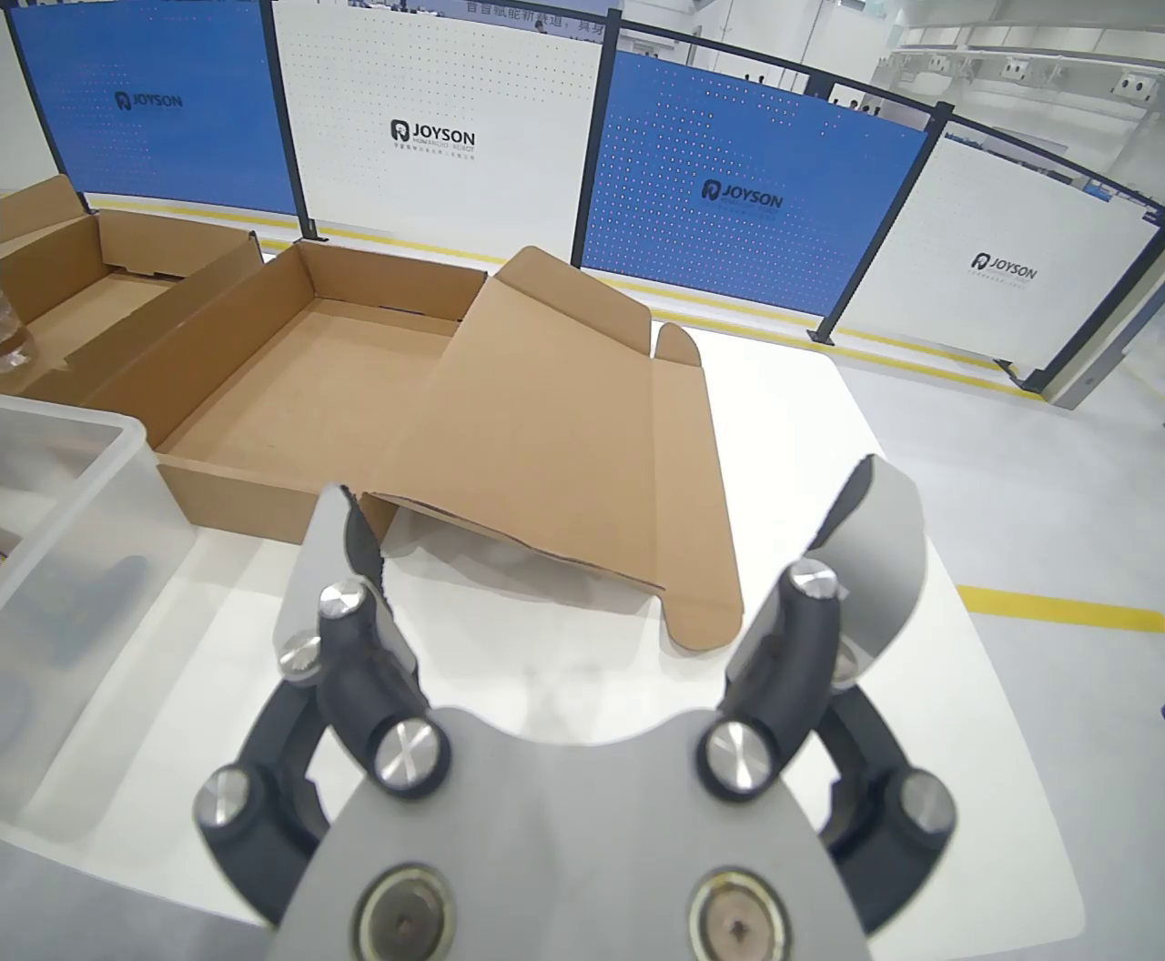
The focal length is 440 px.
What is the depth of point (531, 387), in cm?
38.0
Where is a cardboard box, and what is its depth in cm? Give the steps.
Location: (531, 421)
Edge pixels: (166, 335), (719, 475)
Size in the image = sqrt((719 - 166)^2 + (475 - 335)^2) = 570 px
True size ≈ 48.2 cm
Depth = focal length * true size / size in the image = 440 * 48.2 / 570 = 37.2 cm
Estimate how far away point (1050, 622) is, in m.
1.32
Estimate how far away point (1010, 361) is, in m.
2.56
